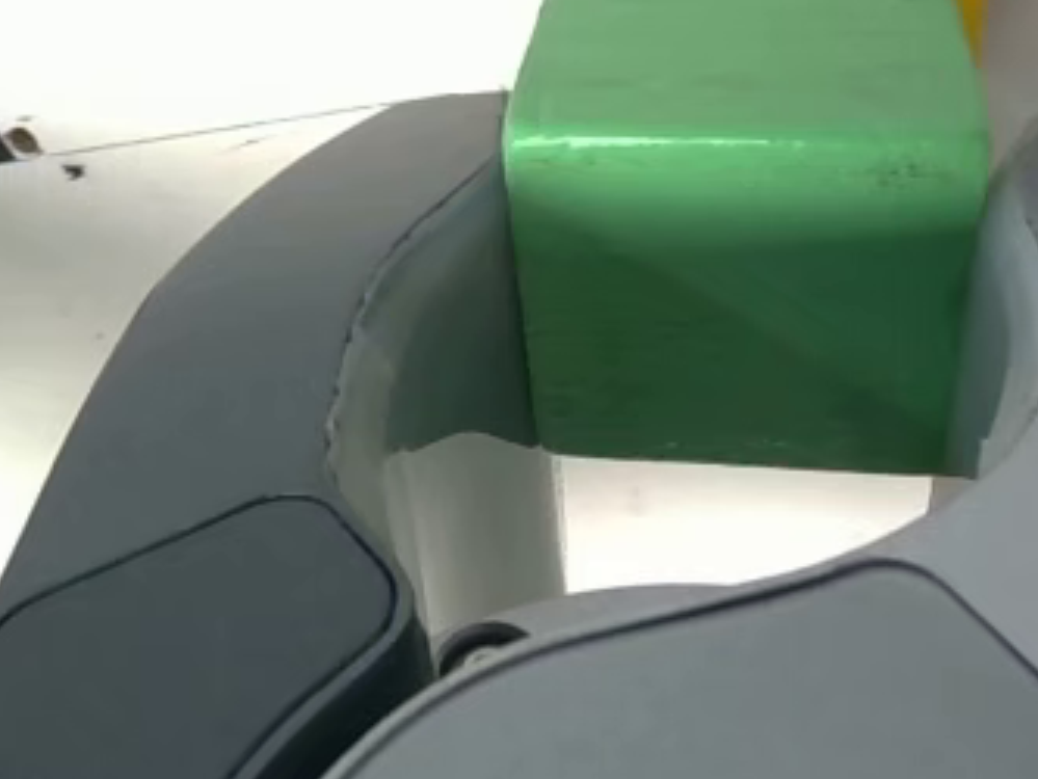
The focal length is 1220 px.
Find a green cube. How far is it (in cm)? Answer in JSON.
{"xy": [749, 132], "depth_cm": 9.8}
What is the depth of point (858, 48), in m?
0.106
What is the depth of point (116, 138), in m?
0.292
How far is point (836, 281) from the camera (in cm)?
10.2
